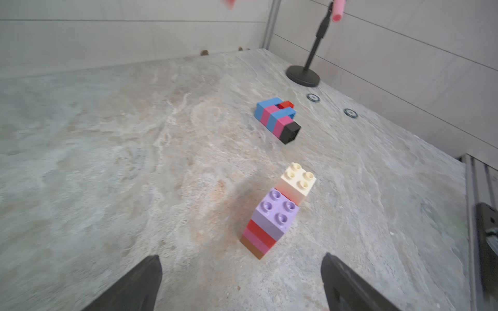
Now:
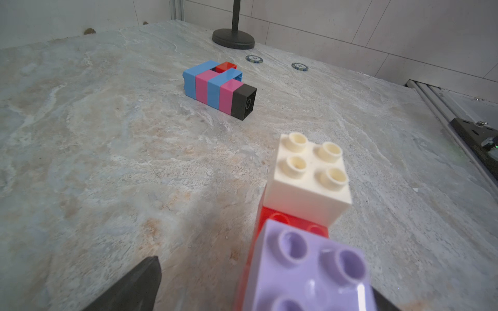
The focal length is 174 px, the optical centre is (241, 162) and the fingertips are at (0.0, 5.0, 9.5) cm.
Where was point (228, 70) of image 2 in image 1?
[286, 108]
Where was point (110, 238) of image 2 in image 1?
[204, 181]
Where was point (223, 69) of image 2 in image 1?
[284, 106]
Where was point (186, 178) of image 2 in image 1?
[242, 167]
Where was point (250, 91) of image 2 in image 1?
[296, 128]
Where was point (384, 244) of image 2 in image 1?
[343, 247]
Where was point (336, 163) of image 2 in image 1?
[308, 181]
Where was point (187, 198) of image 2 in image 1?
[240, 177]
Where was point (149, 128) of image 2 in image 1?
[229, 132]
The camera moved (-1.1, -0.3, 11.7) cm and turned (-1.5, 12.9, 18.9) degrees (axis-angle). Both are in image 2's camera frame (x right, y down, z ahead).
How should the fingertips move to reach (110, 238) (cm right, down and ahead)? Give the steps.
In image 1: (204, 181)
Lens distortion: small
Corrected for the turn = (204, 181) rotated by (1.5, -12.9, -18.9) degrees = (169, 196)
Disparity in x = 169 - 110 = 59 px
Pixels from centre = 169 - 241 = -72 px
Depth = (focal length * move right - pixels from centre * move ahead) / disparity = (174 * (-1.1) - (-72) * 11.7) / 59 = (-191.4 - (-842.4)) / 59 = 651 / 59 = 11.0 cm
Right of the camera ≈ -8.3 cm
Down from the camera ≈ 4.5 cm
From the fingertips = (right, down, depth) - fingertips = (-8.3, 4.5, 11.0) - (0.0, 5.0, 9.5) = (-8.3, -0.5, 1.5) cm
Between the fingers? no
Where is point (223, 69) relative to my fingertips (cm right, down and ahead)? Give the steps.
In image 1: (284, 106)
Lens distortion: small
Corrected for the turn = (284, 106) rotated by (1.5, -12.9, -18.9) degrees = (224, 98)
Disparity in y = 98 - 69 = 29 px
Pixels from centre = 98 - 162 = -64 px
Depth = (focal length * move down - pixels from centre * move ahead) / disparity = (174 * (-0.3) - (-64) * 11.7) / 29 = (-52.2 - (-748.8)) / 29 = 696.6 / 29 = 24.0 cm
Right of the camera ≈ -2.5 cm
Down from the camera ≈ -12.0 cm
From the fingertips = (right, down, depth) - fingertips = (-2.5, -12.0, 24.0) - (0.0, 5.0, 9.5) = (-2.5, -17.0, 14.5) cm
Between the fingers? no
